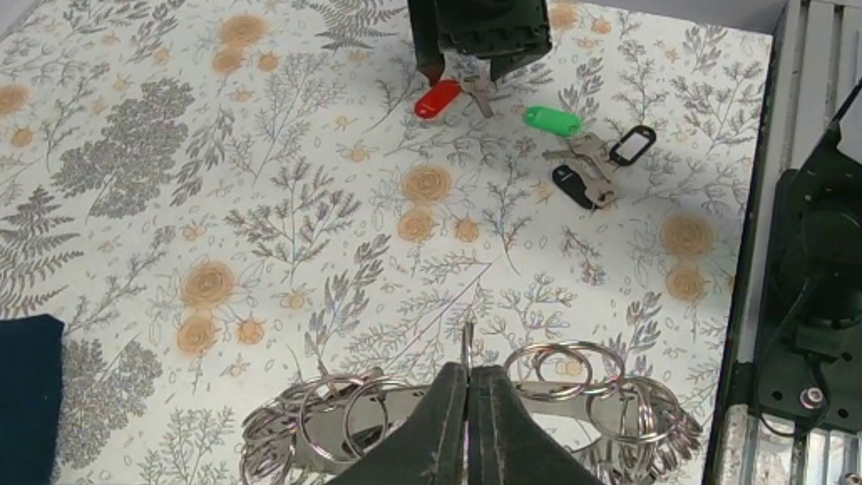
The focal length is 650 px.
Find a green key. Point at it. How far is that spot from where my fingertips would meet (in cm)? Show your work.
Where the fingertips would meet: pixel (464, 379), depth: about 14.9 cm
Green key: pixel (553, 121), depth: about 53.9 cm
Ahead = object depth - fingertip depth = 53.9 - 14.9 = 39.0 cm
Right of the fingertips: about 6.3 cm
Down from the fingertips: about -16.5 cm
Straight-line distance = sqrt(ahead^2 + right^2 + down^2) = sqrt(39.0^2 + 6.3^2 + (-16.5)^2) = 42.8 cm
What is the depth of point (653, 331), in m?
0.45
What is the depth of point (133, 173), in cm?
53.5
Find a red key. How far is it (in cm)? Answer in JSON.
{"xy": [446, 92], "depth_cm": 55.8}
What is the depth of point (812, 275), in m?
0.40
